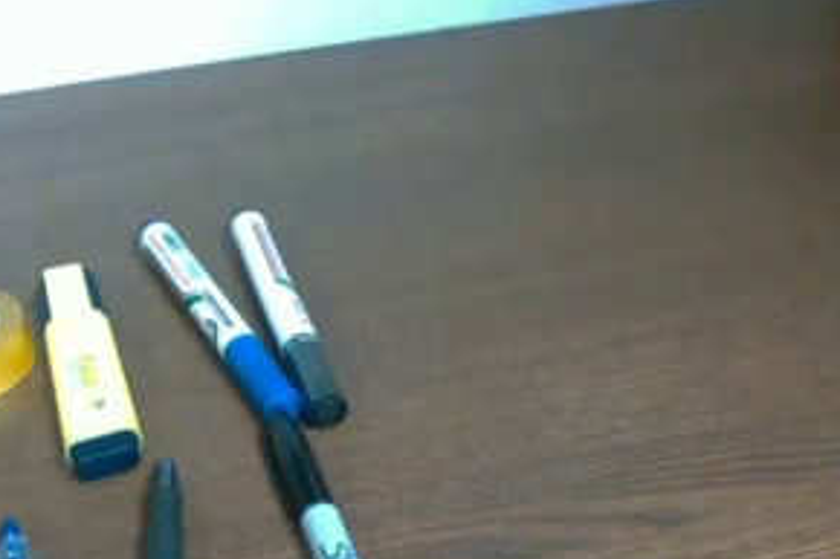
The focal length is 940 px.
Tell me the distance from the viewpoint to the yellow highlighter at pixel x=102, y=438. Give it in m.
0.319 m.
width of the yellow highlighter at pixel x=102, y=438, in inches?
1.0 in.
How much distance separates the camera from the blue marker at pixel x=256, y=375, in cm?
34.1 cm.
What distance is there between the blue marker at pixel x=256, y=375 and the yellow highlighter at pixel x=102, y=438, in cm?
5.9 cm.
